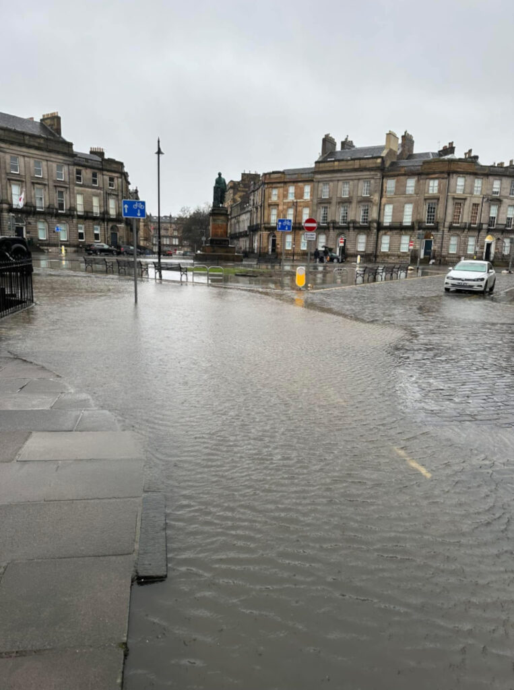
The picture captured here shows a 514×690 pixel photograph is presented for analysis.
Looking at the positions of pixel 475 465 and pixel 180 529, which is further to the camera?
pixel 475 465

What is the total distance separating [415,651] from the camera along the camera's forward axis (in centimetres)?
221

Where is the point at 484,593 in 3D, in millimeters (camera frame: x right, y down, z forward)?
(1230, 1341, 2586)

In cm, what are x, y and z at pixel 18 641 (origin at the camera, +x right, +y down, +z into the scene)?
(-105, 130, 211)

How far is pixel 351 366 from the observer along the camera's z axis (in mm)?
7418

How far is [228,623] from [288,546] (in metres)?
0.70

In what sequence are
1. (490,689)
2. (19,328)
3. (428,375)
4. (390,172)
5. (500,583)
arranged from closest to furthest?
(490,689), (500,583), (428,375), (19,328), (390,172)

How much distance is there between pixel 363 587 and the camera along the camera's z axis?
8.55 ft

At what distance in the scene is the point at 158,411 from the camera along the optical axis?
5.21 meters

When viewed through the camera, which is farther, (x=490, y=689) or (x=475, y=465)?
(x=475, y=465)

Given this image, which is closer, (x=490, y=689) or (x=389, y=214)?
(x=490, y=689)

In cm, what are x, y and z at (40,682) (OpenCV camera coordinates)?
(-87, 135, 192)

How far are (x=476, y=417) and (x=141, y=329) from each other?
22.3ft

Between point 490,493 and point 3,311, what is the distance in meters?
10.9

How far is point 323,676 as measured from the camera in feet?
6.78

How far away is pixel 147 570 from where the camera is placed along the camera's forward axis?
2633 millimetres

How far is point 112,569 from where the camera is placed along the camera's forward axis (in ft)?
8.50

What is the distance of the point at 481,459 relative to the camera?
425 centimetres

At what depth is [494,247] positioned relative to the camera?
62.7 metres

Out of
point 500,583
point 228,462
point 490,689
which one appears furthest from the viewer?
point 228,462

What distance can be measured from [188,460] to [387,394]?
119 inches

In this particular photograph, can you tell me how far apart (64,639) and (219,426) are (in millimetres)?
2769

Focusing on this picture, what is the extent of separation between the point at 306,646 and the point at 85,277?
78.6 ft
